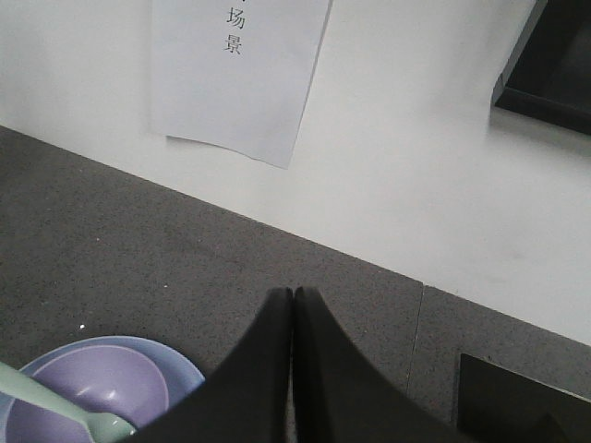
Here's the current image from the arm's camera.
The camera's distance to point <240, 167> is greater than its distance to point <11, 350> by 18.6 centimeters.
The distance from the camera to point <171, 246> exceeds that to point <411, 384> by 10.6 centimeters.
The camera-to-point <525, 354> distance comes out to 60.8 centimeters.
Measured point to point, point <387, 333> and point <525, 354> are 18.6 centimeters apart.
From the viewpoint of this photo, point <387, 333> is 59.6 centimeters away.
